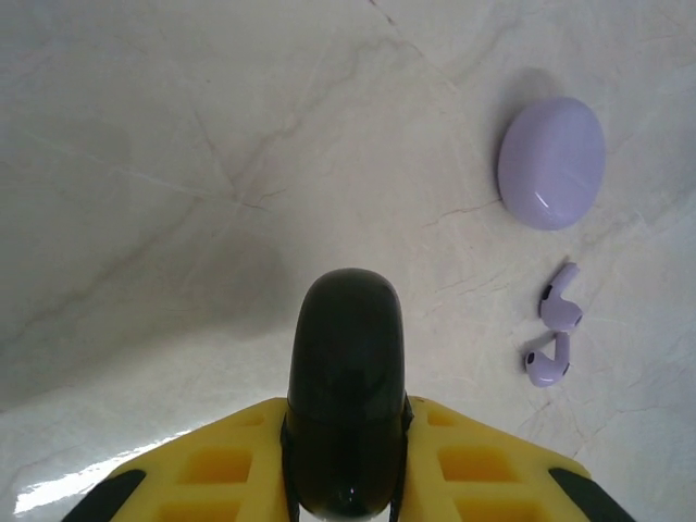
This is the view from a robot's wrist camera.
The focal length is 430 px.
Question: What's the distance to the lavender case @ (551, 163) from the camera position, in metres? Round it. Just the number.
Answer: 0.15

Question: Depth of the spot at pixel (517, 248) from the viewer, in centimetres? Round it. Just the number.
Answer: 18

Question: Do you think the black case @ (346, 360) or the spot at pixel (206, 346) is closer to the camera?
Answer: black case @ (346, 360)

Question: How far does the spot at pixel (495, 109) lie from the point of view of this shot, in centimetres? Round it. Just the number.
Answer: 16

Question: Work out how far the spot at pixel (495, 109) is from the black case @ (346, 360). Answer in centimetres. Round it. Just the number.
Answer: 13

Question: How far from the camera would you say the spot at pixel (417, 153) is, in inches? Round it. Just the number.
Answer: 6

